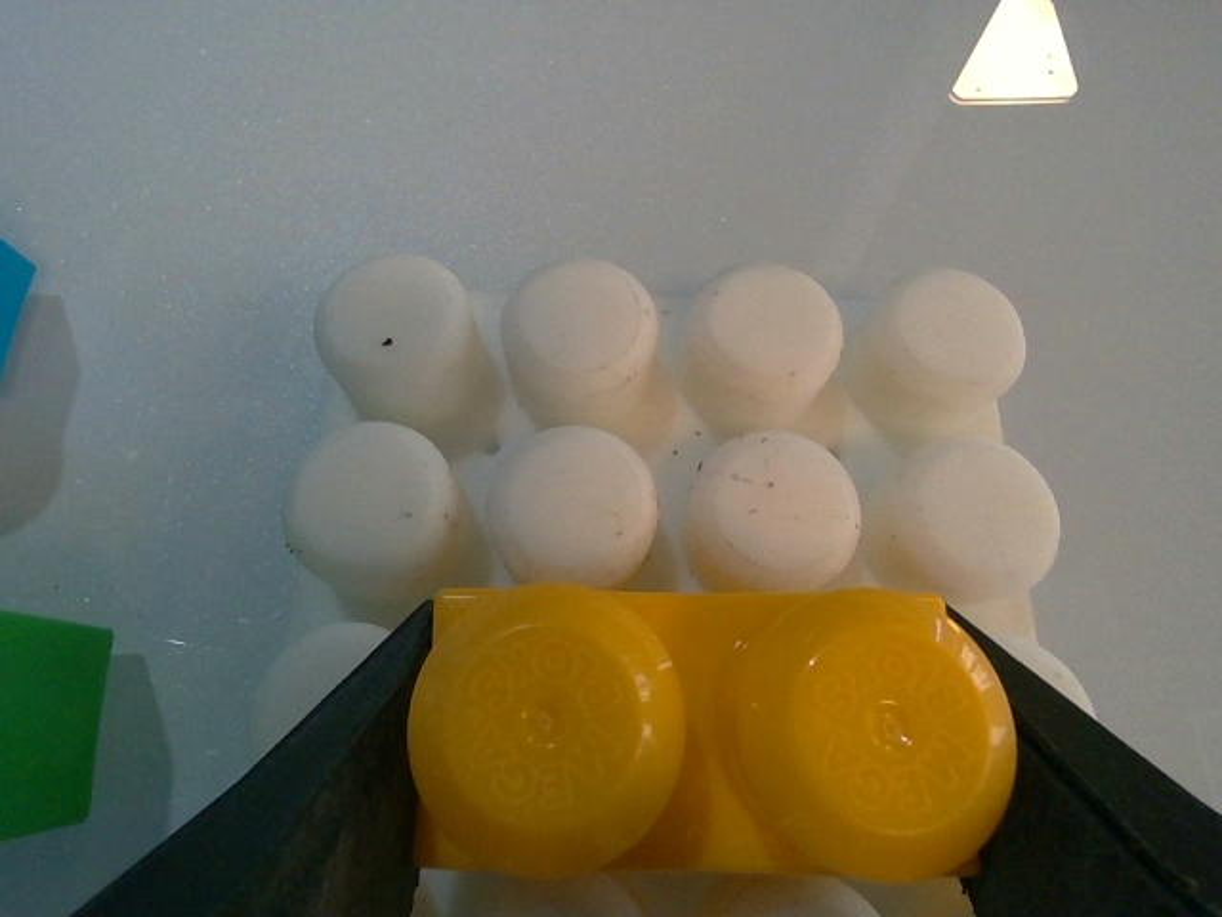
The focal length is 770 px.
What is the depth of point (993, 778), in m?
0.067
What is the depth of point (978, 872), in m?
0.083
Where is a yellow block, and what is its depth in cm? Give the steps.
Position in the image: (596, 730)
Edge pixels: (409, 729), (1012, 735)
Size in pixels = sqrt((1012 - 409)**2 + (735 - 729)**2) = 603 px
Physical size ~ 5.5 cm
Depth = focal length * physical size / size in pixels = 770 * 5.5 / 603 = 7.0 cm
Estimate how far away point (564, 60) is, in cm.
18.0
